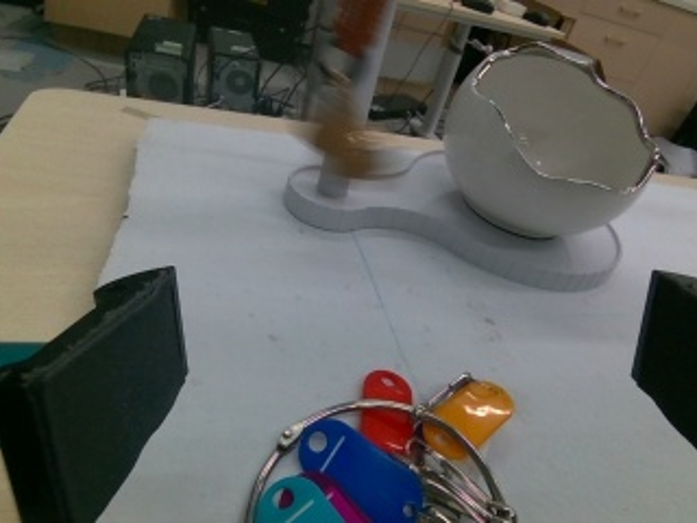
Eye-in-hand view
Camera-to-spot at pixel <449, 151> range (centimetres)? Roughly is fine. Write numbers in words.
Answer:
thirty-one centimetres
depth of the tags located at <380, 458>
Report lengths in centimetres. Roughly is fine. Write numbers in words.
Answer:
seventeen centimetres
Who's closer to the camera, the spot at pixel <406, 465> or the egg-shaped white bowl located at <556, 142>?
Answer:
the spot at pixel <406, 465>
How far are the egg-shaped white bowl located at <556, 142> and the tags located at <380, 458> from each other (centimetres)? Roughly is fine. Write numbers in words.
Answer:
twenty-nine centimetres
is the spot at pixel <44, 75> behind the spot at pixel <412, 319> depth-wise
Answer:
yes
Depth estimate for the spot at pixel <486, 282>, please. Report lengths in centimetres. Roughly is fine. Write numbers in words.
Answer:
twenty-nine centimetres
how about the spot at pixel <456, 216>, is it farther than 24 centimetres from the camera
Answer:
yes
